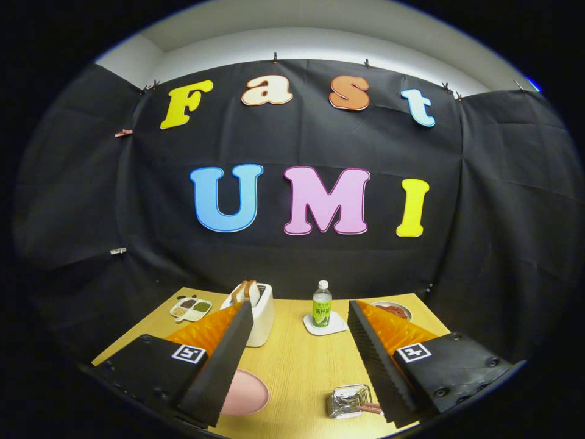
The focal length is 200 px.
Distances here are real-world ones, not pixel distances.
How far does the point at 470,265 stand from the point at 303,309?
913mm

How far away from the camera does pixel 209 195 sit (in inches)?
32.37

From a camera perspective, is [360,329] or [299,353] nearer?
[360,329]

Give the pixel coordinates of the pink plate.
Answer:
(245, 393)

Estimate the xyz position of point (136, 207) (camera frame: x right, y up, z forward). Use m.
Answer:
(-0.834, 0.087, 0.827)

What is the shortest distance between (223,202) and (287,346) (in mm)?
684

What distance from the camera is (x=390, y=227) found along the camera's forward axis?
0.822m

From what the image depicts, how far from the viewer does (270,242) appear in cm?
84.7

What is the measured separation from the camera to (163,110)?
0.772 m

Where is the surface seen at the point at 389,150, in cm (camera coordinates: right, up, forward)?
(42.7, 36.0, 77.5)

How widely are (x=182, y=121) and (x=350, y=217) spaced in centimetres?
99.1

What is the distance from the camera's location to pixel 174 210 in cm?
83.9

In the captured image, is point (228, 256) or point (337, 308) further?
point (228, 256)

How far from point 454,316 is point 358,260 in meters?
0.750

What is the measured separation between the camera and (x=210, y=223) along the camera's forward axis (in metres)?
0.841

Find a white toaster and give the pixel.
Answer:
(261,314)

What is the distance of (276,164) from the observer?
800mm

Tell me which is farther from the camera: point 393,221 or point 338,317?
point 393,221

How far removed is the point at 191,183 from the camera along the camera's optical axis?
82.0 centimetres

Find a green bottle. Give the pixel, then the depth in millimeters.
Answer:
[322, 305], 568 millimeters

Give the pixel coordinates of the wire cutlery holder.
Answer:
(349,400)
